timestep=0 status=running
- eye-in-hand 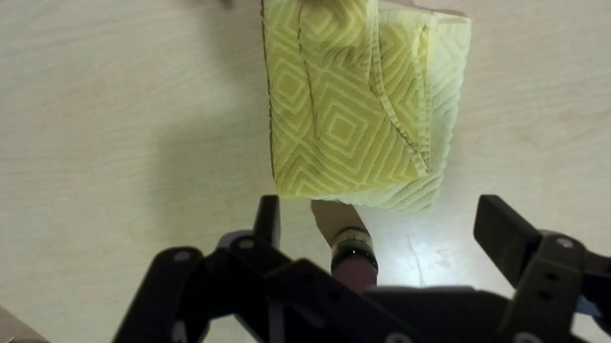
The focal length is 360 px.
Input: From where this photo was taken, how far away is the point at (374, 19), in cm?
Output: 34.5cm
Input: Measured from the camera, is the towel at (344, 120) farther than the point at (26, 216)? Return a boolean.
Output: false
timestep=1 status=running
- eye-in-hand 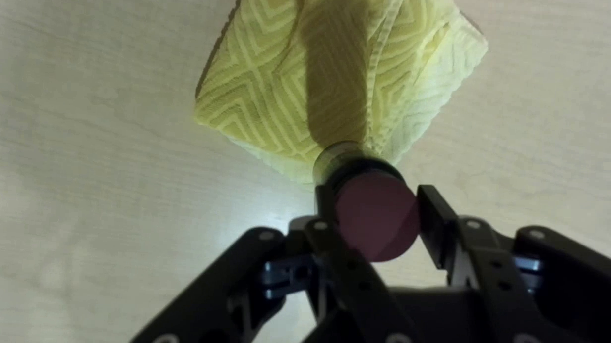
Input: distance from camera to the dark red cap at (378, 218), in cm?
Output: 16.0cm
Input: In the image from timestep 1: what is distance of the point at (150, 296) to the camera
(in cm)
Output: 38.0cm
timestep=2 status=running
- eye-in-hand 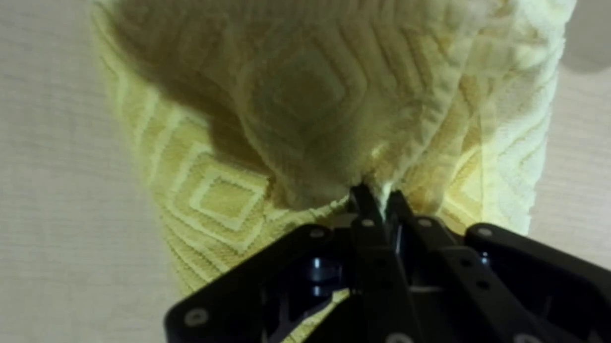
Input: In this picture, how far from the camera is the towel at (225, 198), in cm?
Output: 15.9cm
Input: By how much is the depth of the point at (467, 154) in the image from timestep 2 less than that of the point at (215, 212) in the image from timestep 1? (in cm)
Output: 20.4cm
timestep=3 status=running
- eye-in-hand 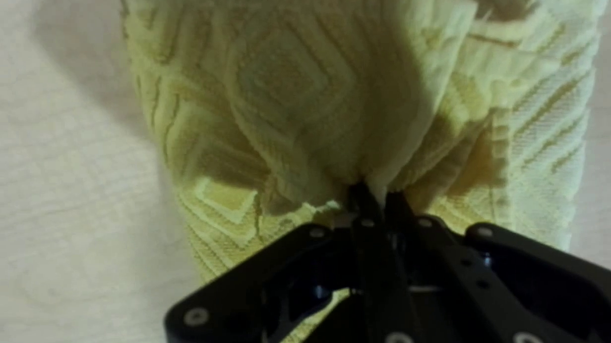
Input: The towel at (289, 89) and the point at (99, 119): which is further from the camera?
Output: the point at (99, 119)
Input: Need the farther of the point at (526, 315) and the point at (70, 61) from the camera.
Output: the point at (70, 61)
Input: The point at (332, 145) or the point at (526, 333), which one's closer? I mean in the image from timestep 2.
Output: the point at (526, 333)
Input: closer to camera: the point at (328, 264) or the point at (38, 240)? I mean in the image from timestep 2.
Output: the point at (328, 264)
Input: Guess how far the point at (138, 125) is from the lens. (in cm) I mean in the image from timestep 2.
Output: 16.1cm
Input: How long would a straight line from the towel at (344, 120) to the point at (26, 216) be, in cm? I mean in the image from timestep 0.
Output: 41.3cm
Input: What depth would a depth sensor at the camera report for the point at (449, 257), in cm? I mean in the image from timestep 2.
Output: 9.9cm
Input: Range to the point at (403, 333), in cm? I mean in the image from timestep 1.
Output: 7.0cm
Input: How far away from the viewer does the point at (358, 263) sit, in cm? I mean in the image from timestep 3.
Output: 9.8cm
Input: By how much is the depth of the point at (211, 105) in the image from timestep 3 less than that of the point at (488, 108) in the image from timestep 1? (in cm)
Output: 19.5cm
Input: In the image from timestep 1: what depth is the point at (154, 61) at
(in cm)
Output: 31.2cm
